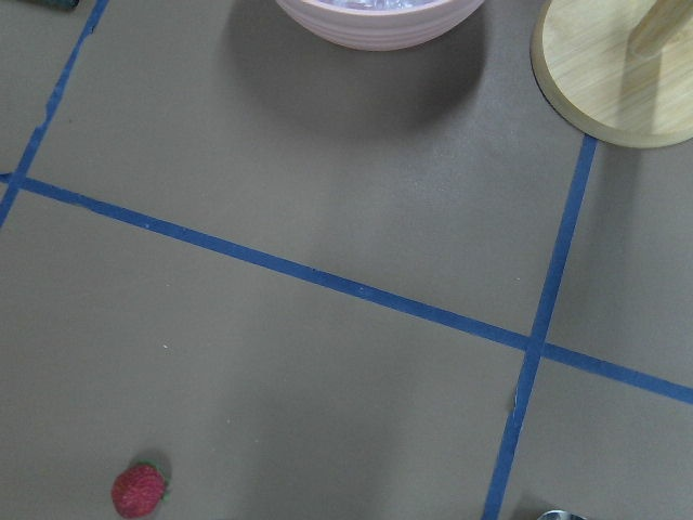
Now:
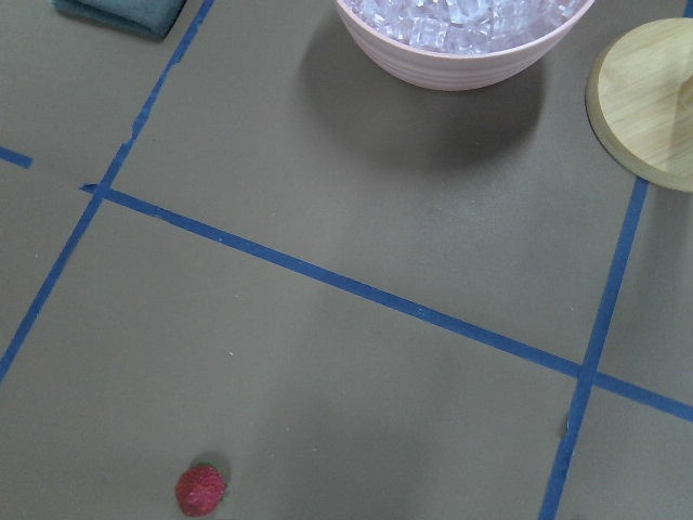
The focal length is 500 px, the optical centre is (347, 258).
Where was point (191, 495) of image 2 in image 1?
[124, 498]
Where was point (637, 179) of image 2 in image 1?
[585, 136]
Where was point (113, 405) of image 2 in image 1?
[44, 408]
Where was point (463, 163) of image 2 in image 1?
[403, 129]
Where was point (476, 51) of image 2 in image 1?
[406, 5]
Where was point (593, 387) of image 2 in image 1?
[542, 358]
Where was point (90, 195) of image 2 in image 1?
[5, 185]
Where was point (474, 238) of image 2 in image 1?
[416, 210]
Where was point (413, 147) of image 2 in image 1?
[348, 115]
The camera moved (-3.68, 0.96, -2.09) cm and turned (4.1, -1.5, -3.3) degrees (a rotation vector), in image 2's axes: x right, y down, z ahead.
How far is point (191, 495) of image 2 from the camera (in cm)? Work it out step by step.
Same point in image 1: (124, 498)
Lens distortion: small
Without the rotation = (124, 498) rotated by (-4.1, 1.5, 3.3) degrees = (117, 527)
Shift in x = 117 - 191 = -74 px
Pixels from centre = 117 - 347 = -230 px
Depth = (focal length · move right - pixels from centre · move ahead) / shift = (500 · (-3.68) - (-230) · (-2.09)) / (-74) = (-1840 - 480.7) / (-74) = -2320.7 / (-74) = 31.4 cm
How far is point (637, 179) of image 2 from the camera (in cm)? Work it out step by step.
Same point in image 1: (585, 136)
Lens distortion: small
Without the rotation = (585, 136) rotated by (-4.1, 1.5, 3.3) degrees = (603, 186)
Shift in x = 603 - 637 = -34 px
Pixels from centre = 603 - 347 = 256 px
Depth = (focal length · move right - pixels from centre · move ahead) / shift = (500 · (-3.68) - 256 · (-2.09)) / (-34) = (-1840 - (-535.04)) / (-34) = -1304.96 / (-34) = 38.4 cm
